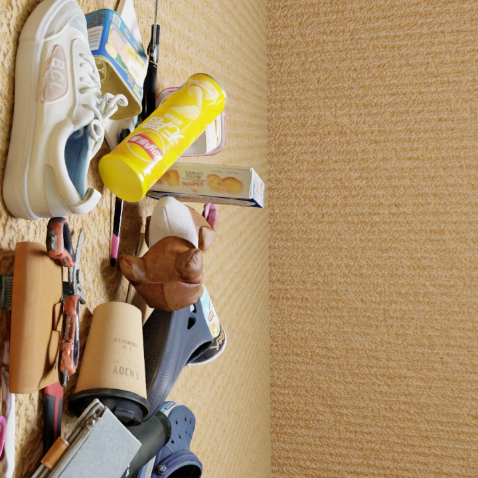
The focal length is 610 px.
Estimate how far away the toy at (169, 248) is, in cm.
85.2
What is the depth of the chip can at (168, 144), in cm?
81.5
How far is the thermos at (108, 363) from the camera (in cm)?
71.6
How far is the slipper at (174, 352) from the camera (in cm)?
84.6
